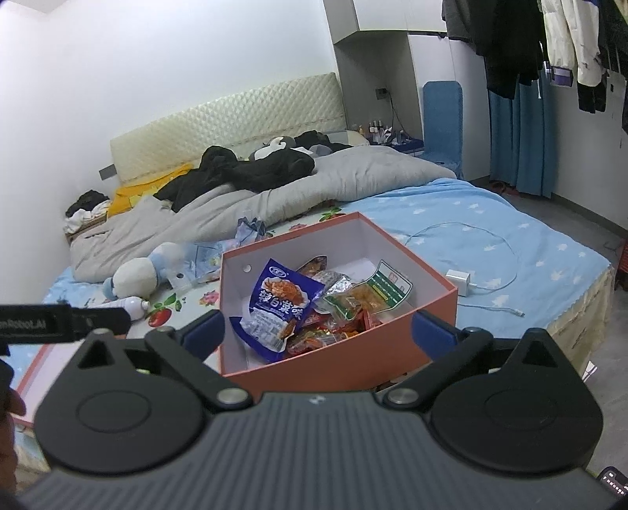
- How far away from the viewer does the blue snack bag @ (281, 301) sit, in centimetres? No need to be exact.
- I'd estimate 50 centimetres.
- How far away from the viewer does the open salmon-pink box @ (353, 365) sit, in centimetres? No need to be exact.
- I'd estimate 32 centimetres.
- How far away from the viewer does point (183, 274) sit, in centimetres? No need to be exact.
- I'd estimate 71 centimetres.
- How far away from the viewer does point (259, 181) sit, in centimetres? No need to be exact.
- I'd estimate 105 centimetres.
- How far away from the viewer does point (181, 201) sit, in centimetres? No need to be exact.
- I'd estimate 111 centimetres.
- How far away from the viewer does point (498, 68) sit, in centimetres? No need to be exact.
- I'd estimate 100 centimetres.
